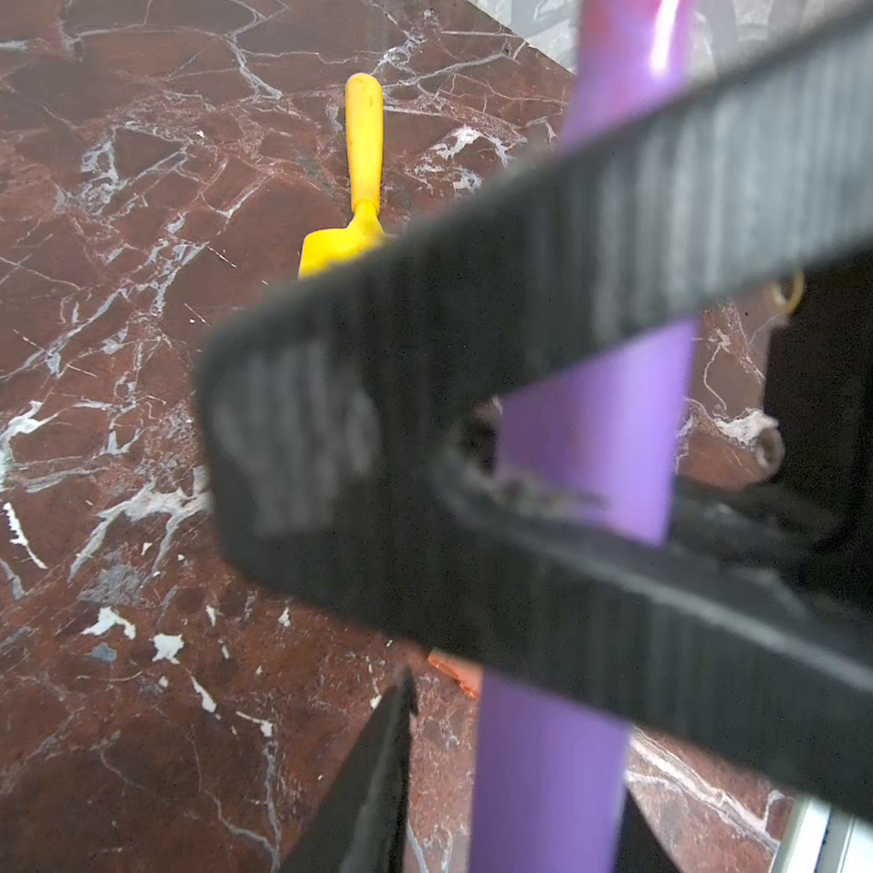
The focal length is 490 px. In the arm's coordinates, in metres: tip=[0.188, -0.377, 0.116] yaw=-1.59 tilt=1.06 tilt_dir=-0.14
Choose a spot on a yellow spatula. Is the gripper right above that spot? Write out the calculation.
Yellow spatula: pixel (362, 122)
Going straight down, the gripper lands at: (414, 749)
Gap right in the image ≈ -0.057 m
Gap up in the image ≈ 0.325 m
Image right, in the arm's axes = (cos(yaw), sin(yaw)) = (cos(-1.59), sin(-1.59)) = (-0.019, -1.000)
Image up, in the arm's axes = (-sin(yaw), cos(yaw)) = (1.000, -0.019)
Move = gap right × image right + gap up × image up = -0.057 × (-0.019, -1.000) + 0.325 × (1.000, -0.019) = (0.326, 0.051) m
New position = tip + move = (0.188, -0.377) + (0.326, 0.051) = (0.514, -0.326) m
Length of the move = √(0.326² + 0.051²) = 0.330 m
Lined up (within 0.02 m)? 0.330 ≥ 0.02, so no
